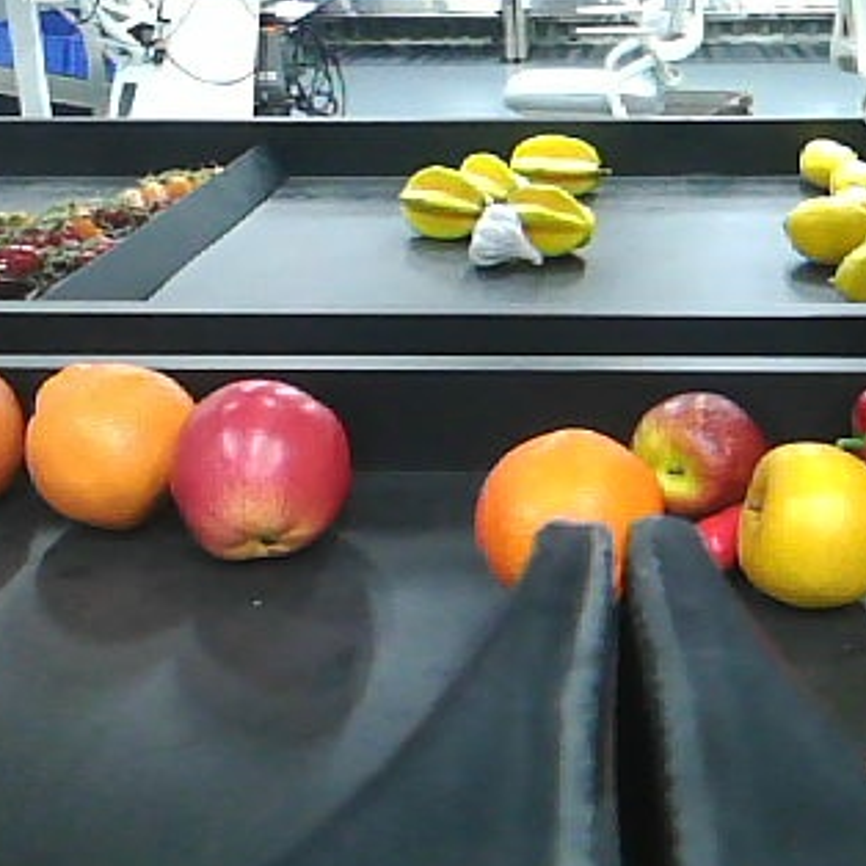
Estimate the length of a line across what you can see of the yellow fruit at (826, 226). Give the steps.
Real size ≈ 6.9 cm
Endpoints: (801, 252), (853, 199)
Apparent size = sqrt((853 - 801)^2 + (252 - 199)^2) = 74 px
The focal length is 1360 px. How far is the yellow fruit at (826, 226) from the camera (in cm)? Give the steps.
Distance = focal length * real size / apparent size = 1360 * 6.9 / 74 = 126.8 cm
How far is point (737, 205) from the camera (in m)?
1.523
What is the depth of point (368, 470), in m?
0.872
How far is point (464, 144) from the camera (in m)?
1.658
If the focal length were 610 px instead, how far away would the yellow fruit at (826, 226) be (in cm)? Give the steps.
Distance = focal length * real size / apparent size = 610 * 6.9 / 74 = 56.9 cm
